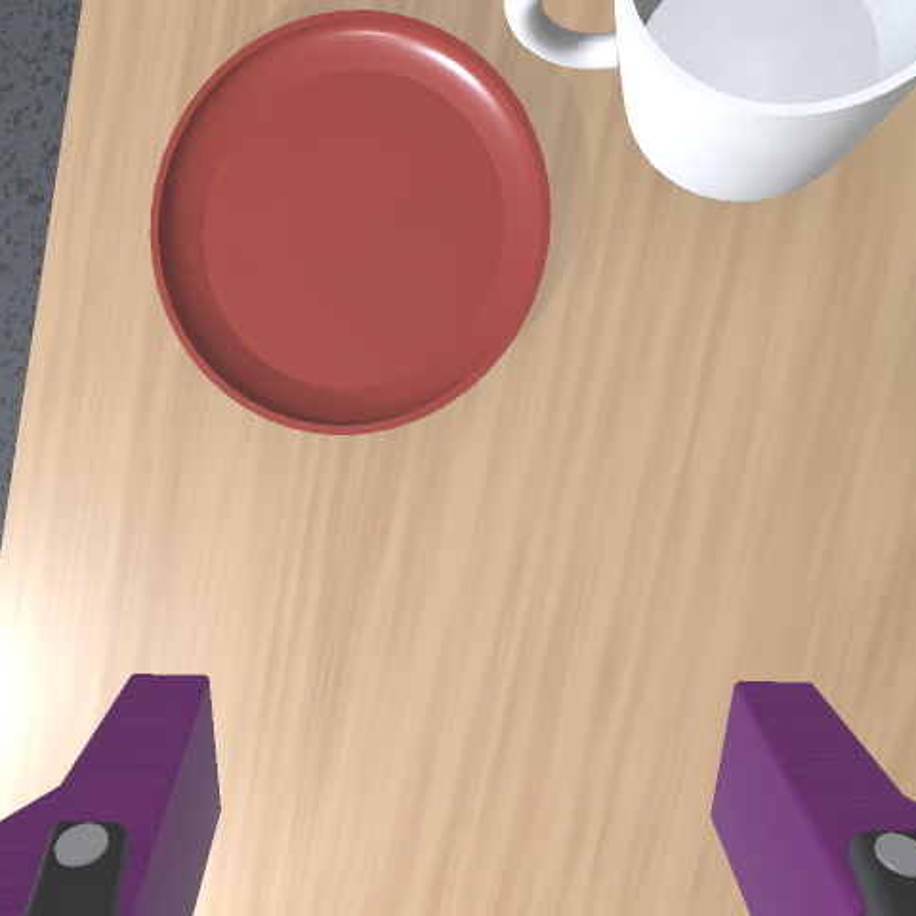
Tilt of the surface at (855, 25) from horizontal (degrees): 0
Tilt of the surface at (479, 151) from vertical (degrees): 88
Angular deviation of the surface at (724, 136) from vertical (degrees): 1
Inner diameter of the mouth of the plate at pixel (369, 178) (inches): 5.3
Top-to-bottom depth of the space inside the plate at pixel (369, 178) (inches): 0.4
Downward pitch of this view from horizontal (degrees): 79
